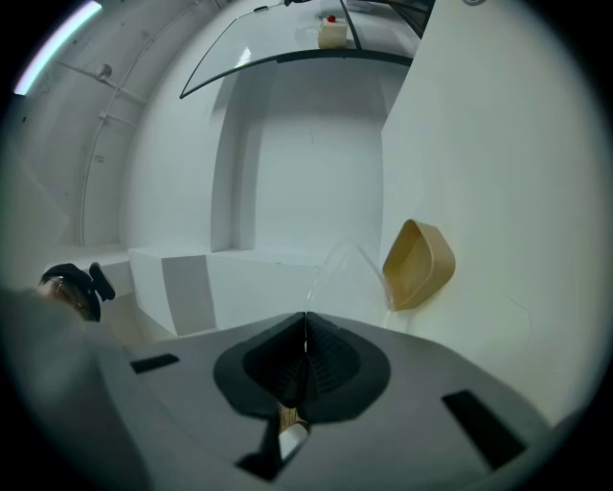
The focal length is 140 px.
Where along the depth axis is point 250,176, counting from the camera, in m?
0.703
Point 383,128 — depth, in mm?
392
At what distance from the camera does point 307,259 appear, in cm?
59.7
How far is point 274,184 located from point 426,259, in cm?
68.7
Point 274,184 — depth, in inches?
27.0
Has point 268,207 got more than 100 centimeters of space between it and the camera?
no
